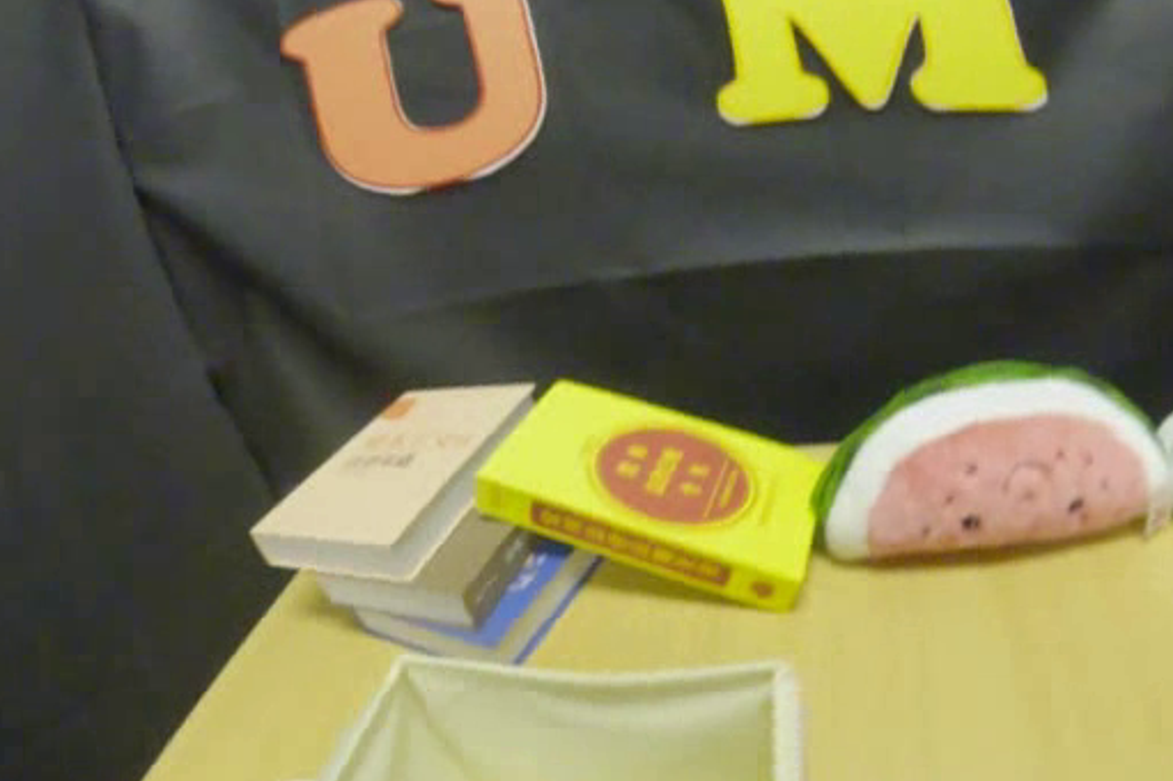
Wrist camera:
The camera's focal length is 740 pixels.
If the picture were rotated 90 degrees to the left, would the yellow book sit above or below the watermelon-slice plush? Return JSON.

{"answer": "below"}

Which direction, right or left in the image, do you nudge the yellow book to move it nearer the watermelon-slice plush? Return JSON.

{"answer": "right"}

